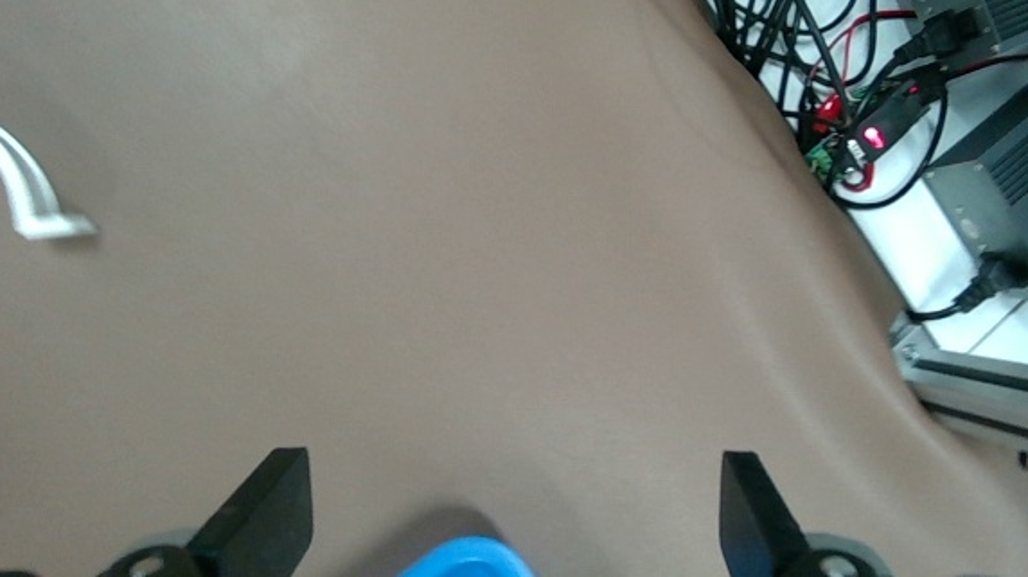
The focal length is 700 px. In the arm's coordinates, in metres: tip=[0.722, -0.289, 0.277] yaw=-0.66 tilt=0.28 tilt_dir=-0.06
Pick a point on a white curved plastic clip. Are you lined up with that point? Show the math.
White curved plastic clip: at (36, 213)
Spot straight below the gripper: (439, 357)
Offset right in the image ≈ -0.217 m
Offset up in the image ≈ 0.087 m
Image right, in the arm's axes = (cos(yaw), sin(yaw)) = (cos(-0.66), sin(-0.66)) = (0.790, -0.613)
Image up, in the arm's axes = (-sin(yaw), cos(yaw)) = (0.613, 0.790)
Move = offset right × image right + offset up × image up = -0.217 × (0.790, -0.613) + 0.087 × (0.613, 0.790) = (-0.118, 0.202) m
New position = tip + move = (0.722, -0.289) + (-0.118, 0.202) = (0.604, -0.087) m
Length of the move = √((-0.118)² + 0.202²) = 0.234 m
Lined up (within 0.02 m)? 0.234 ≥ 0.02, so no
